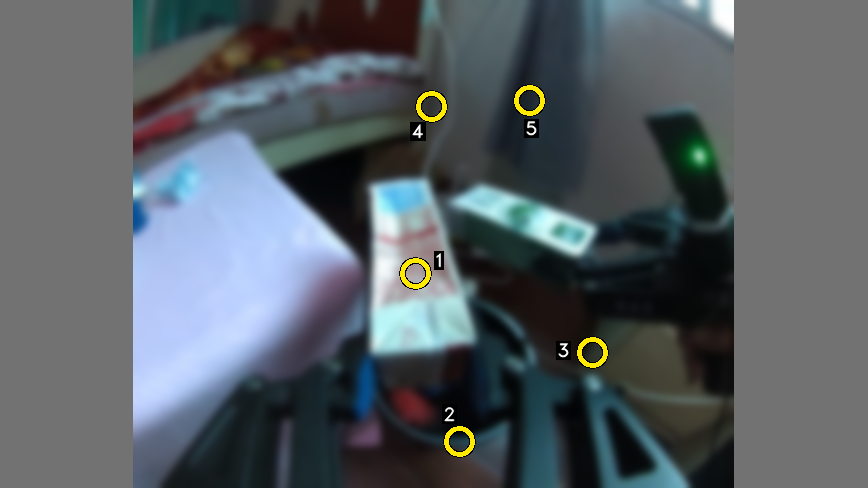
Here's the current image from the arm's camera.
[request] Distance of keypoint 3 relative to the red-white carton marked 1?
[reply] 68.7 cm
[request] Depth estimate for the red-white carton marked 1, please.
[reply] 11.4 cm
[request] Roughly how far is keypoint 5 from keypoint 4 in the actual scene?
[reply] 49.3 cm
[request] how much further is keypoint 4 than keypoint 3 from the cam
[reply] 38.8 cm
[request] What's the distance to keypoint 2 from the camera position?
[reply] 25.1 cm
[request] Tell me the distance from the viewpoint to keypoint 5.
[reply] 57.7 cm
